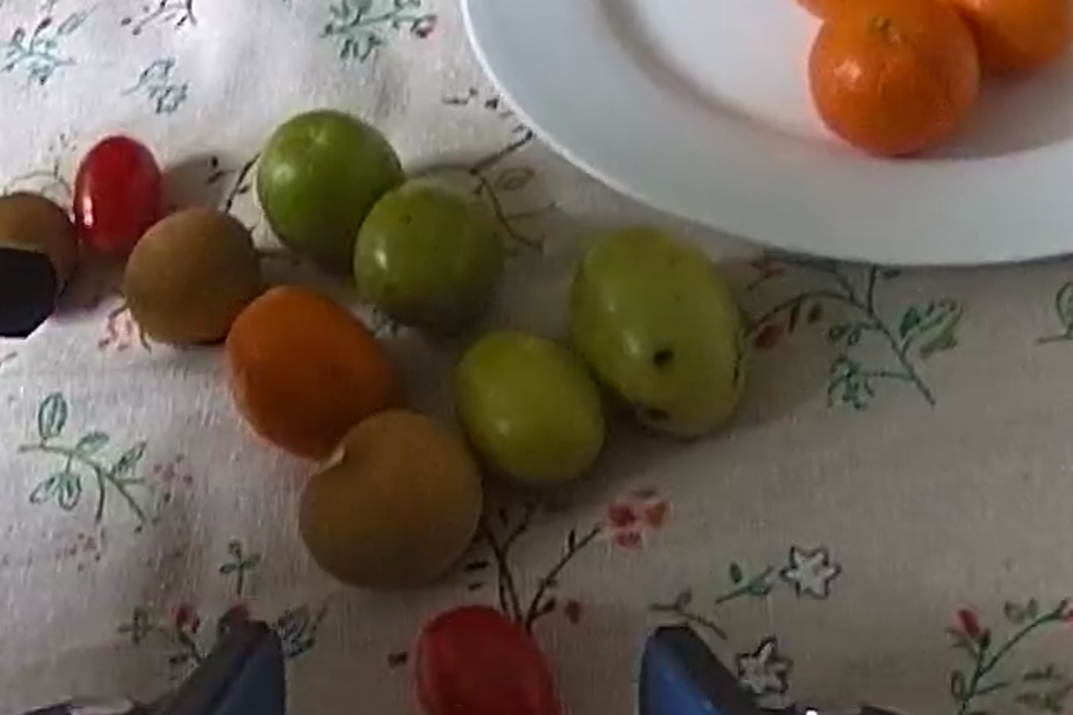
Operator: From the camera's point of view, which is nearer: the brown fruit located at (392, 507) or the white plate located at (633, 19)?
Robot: The brown fruit.
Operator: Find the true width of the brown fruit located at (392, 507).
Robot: 0.026 meters.
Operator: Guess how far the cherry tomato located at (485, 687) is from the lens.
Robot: 0.178 meters.
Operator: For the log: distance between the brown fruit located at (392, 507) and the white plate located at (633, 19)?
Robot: 0.132 meters.
